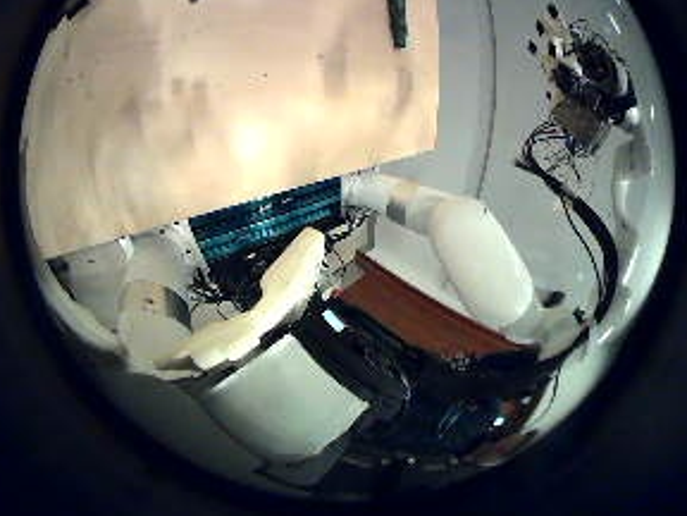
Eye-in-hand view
(1) From this vantage point, how far off is the point at column 425, row 228 in centimeters? A rough figure will do. Write numbers in words.
Solution: thirty-one centimetres
(2) Can you tell how far the point at column 351, row 149 is from the camera in centimeters? A rough figure will do. Write numbers in words.
Solution: thirty-one centimetres
(3) What depth does the camera see the point at column 294, row 70 at in centimeters? A rough figure will do. Write numbers in words.
Solution: fifteen centimetres
(4) Give me the depth of the point at column 225, row 103. Report lengths in centimeters. A rough figure will do. Write numbers in words.
Solution: fourteen centimetres
(5) What distance is the point at column 401, row 123 from the camera at in centimeters? A rough figure will do. Write numbers in words.
Solution: thirty-six centimetres
(6) Say which is nearer to the lens: the point at column 473, row 206 or the point at column 232, row 77.
Solution: the point at column 232, row 77
(7) Using depth, how far is the point at column 351, row 149 from the point at column 473, row 206 in centimeters? A rough figure will do. Write numbers in words.
Solution: twenty-five centimetres
